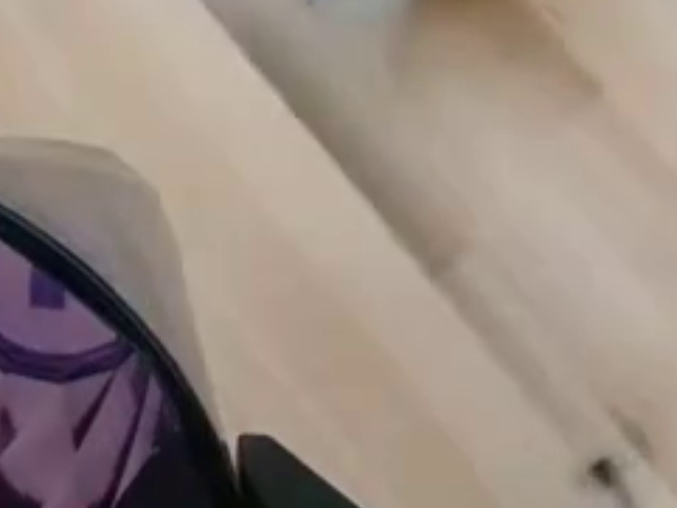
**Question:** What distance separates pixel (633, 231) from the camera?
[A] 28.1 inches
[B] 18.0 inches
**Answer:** [B]

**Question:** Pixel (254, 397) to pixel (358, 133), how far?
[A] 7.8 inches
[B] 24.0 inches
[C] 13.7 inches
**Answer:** [A]

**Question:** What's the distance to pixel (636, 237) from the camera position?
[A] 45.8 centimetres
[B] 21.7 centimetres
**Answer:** [A]

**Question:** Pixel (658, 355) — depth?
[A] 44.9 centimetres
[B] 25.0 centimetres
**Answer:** [A]

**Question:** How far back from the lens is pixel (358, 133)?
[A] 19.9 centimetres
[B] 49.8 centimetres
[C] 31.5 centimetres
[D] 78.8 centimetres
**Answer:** [B]

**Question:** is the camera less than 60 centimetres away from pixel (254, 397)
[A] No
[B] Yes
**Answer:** [B]

